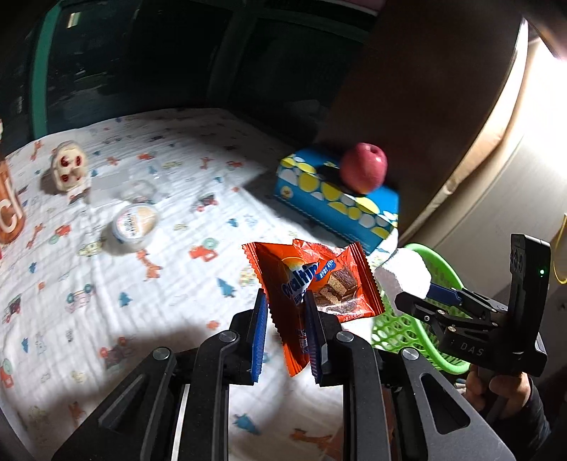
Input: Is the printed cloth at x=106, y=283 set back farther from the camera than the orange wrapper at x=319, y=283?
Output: yes
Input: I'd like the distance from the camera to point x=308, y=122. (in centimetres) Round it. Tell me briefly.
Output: 58 cm or so.
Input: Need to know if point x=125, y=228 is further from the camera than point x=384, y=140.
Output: no
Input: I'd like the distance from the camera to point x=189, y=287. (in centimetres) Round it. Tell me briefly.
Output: Roughly 24 cm.
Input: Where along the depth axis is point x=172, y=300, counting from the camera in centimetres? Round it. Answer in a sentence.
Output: It's about 22 cm away.
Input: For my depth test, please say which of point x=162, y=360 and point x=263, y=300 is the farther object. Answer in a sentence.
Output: Point x=263, y=300 is farther.
